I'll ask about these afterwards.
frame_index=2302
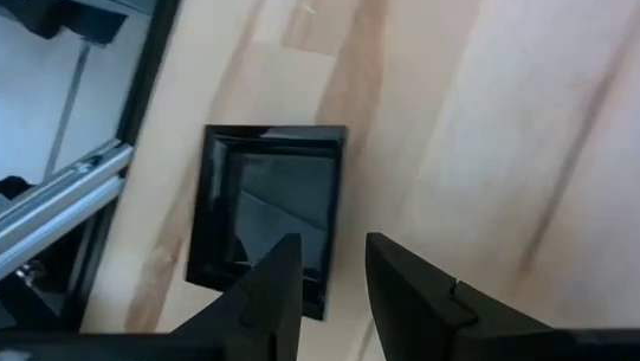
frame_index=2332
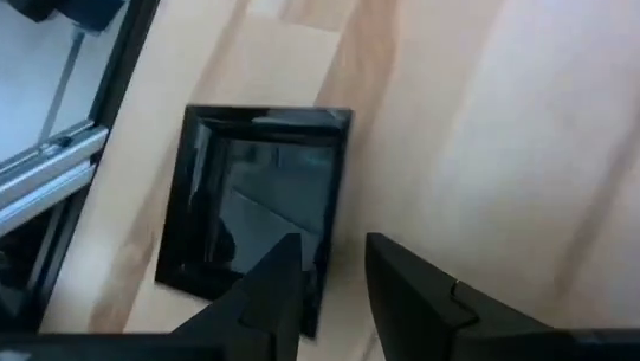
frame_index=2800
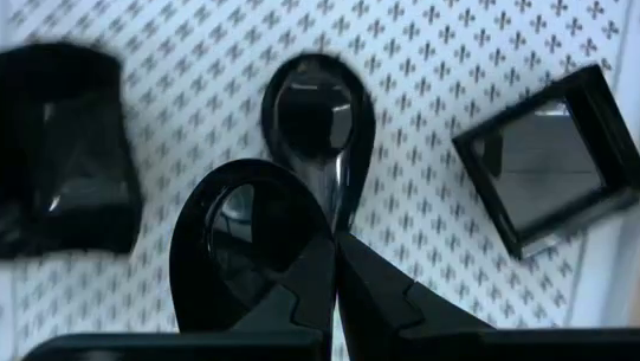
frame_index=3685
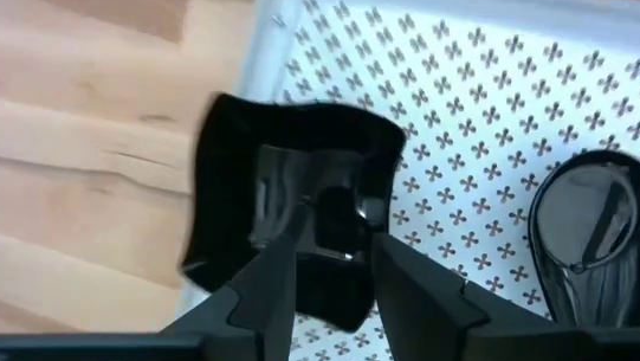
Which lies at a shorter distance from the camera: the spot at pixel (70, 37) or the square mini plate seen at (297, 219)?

the square mini plate seen at (297, 219)

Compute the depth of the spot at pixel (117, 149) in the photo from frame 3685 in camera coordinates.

0.226m

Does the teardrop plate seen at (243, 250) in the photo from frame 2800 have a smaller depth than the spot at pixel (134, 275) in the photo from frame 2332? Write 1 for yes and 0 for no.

1

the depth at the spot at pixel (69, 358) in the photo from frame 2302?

0.034m

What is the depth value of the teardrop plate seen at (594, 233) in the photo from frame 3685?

0.155m

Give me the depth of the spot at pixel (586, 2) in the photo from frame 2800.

0.175m

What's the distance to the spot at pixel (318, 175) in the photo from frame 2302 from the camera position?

0.136m

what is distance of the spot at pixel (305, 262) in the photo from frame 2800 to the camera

0.084m

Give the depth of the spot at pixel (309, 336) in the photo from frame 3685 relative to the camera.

0.196m

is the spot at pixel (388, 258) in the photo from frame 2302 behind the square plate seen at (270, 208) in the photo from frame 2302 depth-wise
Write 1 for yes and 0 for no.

0

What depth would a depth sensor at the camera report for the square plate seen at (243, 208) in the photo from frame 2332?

0.128m

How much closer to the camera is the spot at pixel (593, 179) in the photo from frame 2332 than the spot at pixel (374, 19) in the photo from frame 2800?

0.085m

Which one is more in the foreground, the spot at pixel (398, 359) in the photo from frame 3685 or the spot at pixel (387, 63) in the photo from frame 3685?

the spot at pixel (398, 359) in the photo from frame 3685

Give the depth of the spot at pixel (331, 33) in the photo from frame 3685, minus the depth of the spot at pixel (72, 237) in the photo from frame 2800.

0.034m

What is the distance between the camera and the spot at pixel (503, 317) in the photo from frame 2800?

0.192m

